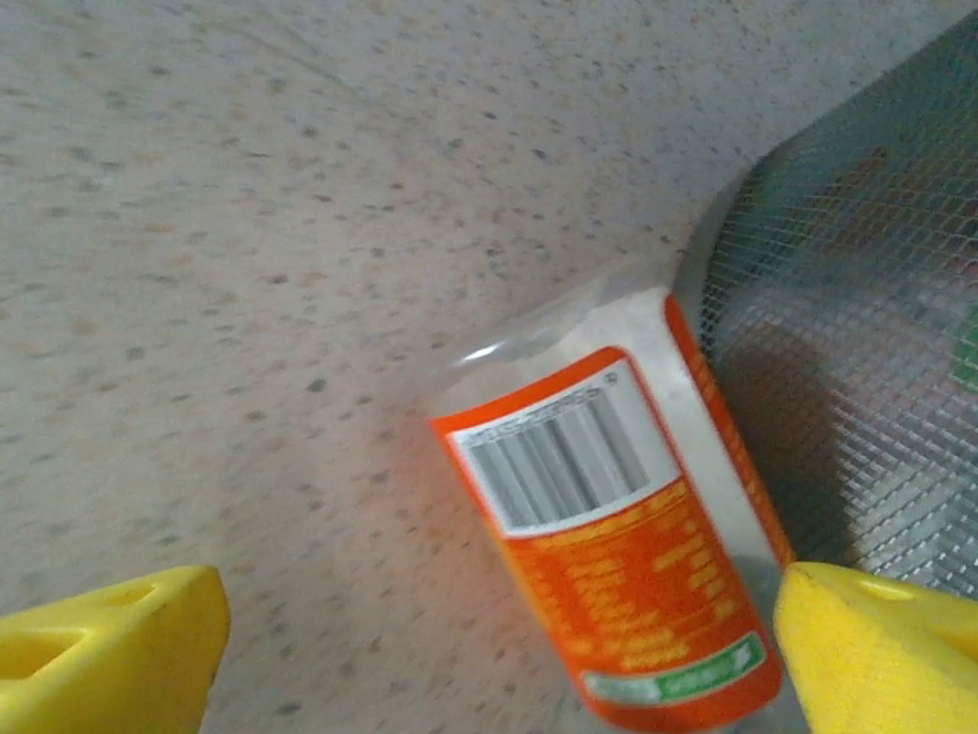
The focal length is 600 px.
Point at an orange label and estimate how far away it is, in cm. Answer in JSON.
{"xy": [575, 474], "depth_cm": 10.6}
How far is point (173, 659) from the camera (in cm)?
7.9
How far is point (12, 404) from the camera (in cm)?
12.2
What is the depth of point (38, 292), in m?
0.13
